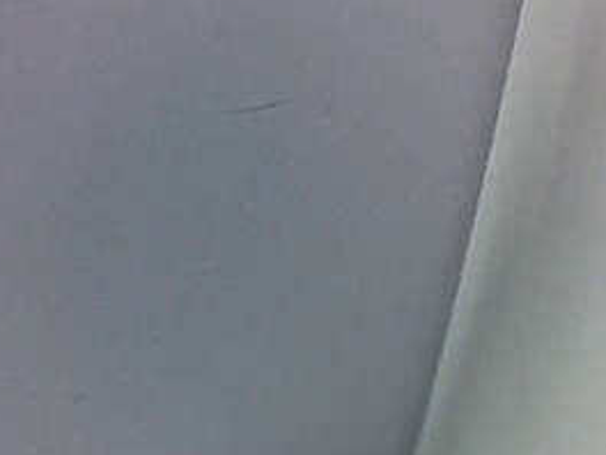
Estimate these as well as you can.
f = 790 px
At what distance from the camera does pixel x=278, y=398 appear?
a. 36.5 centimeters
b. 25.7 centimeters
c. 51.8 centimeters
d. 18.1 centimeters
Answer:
c.
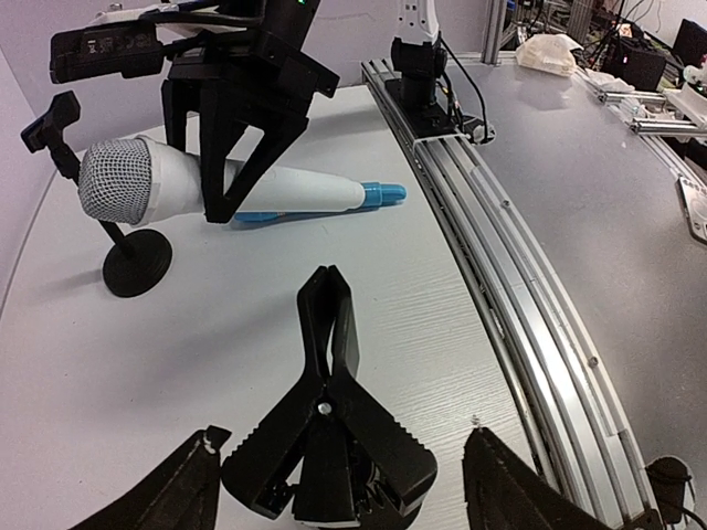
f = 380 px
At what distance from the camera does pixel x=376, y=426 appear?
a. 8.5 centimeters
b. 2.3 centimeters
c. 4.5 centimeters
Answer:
a.
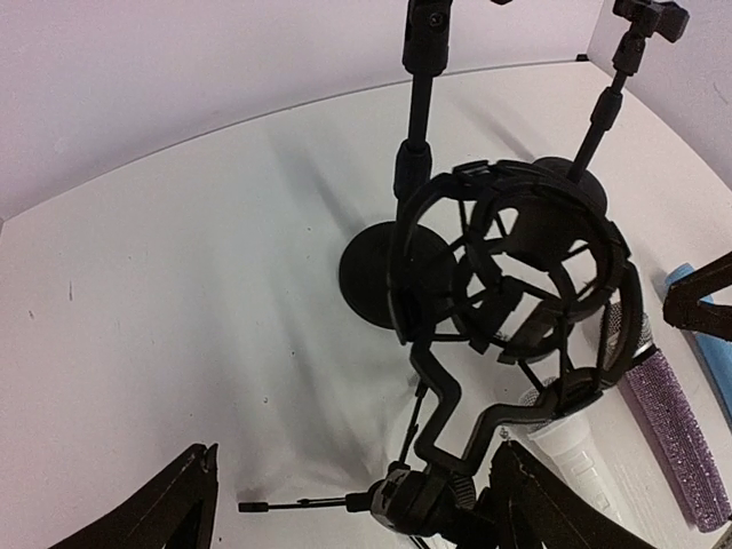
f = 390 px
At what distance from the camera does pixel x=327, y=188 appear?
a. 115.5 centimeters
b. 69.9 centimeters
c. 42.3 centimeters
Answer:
c.
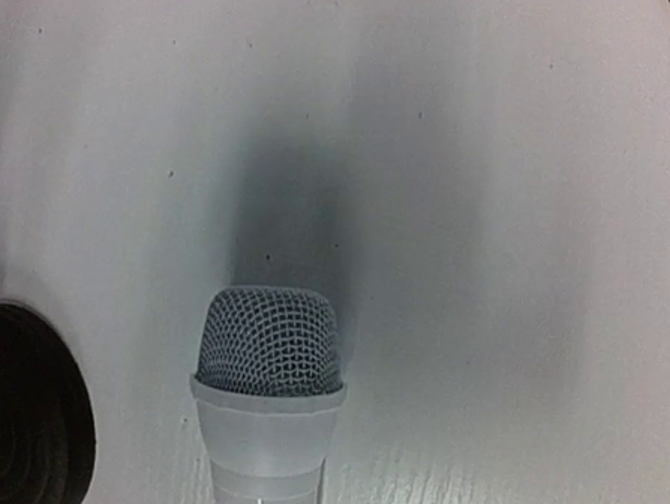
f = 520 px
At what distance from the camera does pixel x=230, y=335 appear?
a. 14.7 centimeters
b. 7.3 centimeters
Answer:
a.
